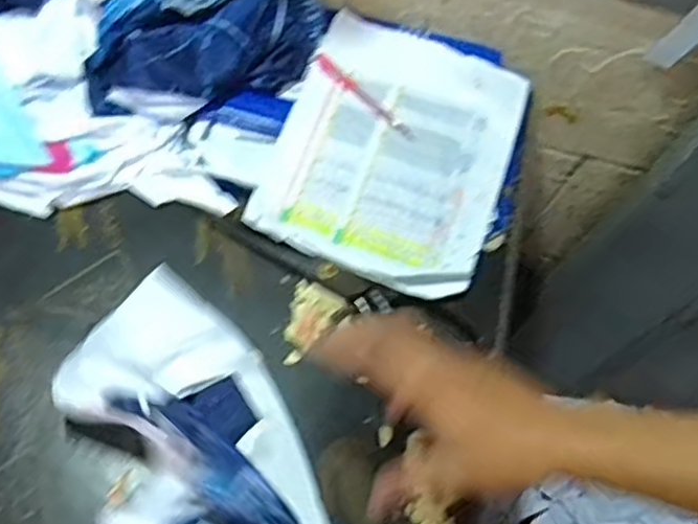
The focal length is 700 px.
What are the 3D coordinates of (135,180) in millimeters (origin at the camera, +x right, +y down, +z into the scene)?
(-213, -80, 671)

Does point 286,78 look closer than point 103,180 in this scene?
No

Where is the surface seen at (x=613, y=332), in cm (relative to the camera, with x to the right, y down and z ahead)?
(37.9, 10.9, 113.0)

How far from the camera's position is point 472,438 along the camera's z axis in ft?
1.580

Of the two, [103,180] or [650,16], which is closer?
[103,180]

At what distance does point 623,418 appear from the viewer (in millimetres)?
453

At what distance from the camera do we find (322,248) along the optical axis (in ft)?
2.178

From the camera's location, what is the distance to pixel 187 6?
0.678 metres

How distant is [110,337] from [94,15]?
34.0 centimetres

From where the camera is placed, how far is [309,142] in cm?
71.4

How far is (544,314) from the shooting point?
115.4 centimetres

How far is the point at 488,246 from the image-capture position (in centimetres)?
71.1

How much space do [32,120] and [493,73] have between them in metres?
0.467

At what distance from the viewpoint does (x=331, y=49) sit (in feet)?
2.468

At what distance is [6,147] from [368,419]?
416 mm

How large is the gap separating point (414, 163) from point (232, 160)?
0.581ft

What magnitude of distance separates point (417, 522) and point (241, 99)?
43.4 centimetres

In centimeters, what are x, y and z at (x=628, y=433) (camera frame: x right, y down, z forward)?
(15.8, 10.3, 44.3)

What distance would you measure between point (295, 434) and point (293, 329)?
3.88 inches

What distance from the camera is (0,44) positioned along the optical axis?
638 mm
